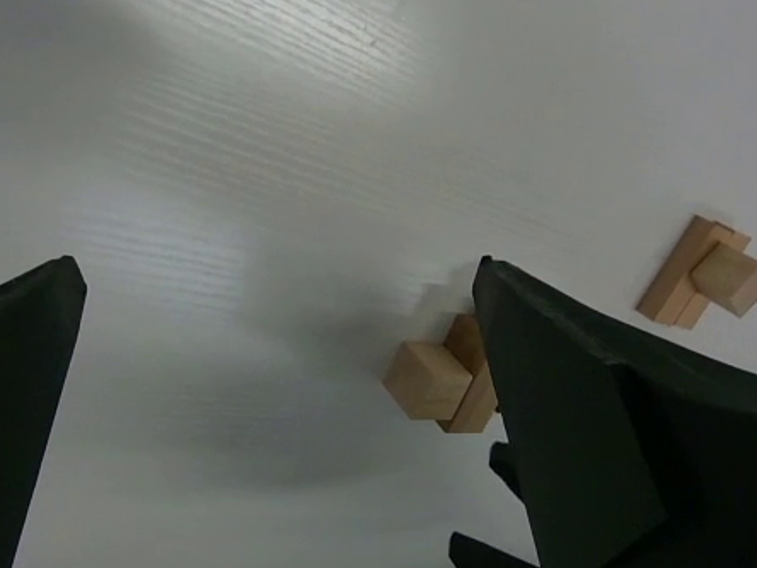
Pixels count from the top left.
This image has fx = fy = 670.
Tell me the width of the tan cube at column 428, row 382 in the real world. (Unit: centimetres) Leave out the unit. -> 4.0
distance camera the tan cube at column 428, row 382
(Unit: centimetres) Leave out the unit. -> 34.2
